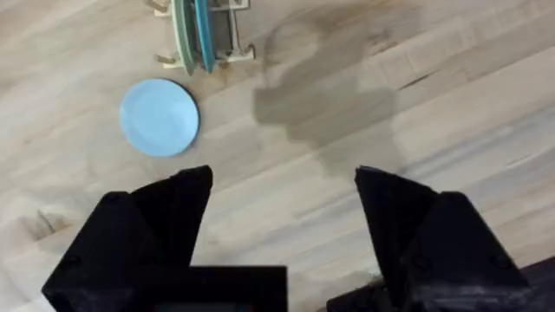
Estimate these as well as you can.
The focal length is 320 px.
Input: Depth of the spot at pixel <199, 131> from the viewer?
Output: Maybe 471 millimeters.
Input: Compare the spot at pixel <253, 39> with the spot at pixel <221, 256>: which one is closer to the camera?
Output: The spot at pixel <253, 39> is the nearer one.
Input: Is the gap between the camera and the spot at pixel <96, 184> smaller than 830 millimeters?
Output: yep
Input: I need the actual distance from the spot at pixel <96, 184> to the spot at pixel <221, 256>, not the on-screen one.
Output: approx 227 millimeters
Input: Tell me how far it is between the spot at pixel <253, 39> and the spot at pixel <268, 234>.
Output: My estimate is 295 millimeters.
